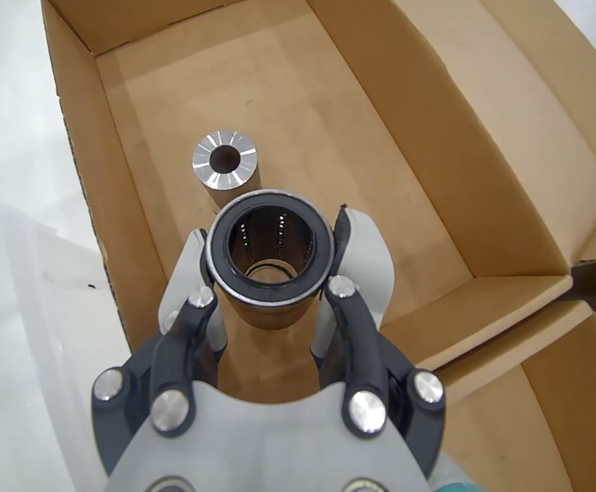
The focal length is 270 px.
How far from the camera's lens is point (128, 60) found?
20.4 cm

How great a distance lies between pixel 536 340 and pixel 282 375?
13.8 centimetres

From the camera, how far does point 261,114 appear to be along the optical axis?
202 millimetres

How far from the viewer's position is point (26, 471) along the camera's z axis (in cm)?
15.8

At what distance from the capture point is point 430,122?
0.165 metres

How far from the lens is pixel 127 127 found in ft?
0.636

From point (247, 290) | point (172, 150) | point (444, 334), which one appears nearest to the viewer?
point (247, 290)

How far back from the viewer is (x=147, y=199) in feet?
0.610

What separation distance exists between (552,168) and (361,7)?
162 millimetres

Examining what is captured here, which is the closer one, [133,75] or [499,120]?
[499,120]

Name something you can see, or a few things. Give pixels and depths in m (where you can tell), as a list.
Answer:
- cardboard box (277, 87): 0.206 m
- metal sleeve (226, 167): 0.152 m
- linear bearing (268, 309)

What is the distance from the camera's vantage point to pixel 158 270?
172 mm

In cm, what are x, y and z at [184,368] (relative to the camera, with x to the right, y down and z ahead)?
(-2.9, 3.1, 6.6)

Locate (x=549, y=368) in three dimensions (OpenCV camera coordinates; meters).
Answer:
(0.157, 0.077, 0.164)

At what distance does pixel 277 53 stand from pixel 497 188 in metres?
0.196

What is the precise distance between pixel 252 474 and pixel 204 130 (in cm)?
21.0

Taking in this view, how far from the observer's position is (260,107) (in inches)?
7.98

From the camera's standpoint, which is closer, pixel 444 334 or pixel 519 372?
pixel 444 334
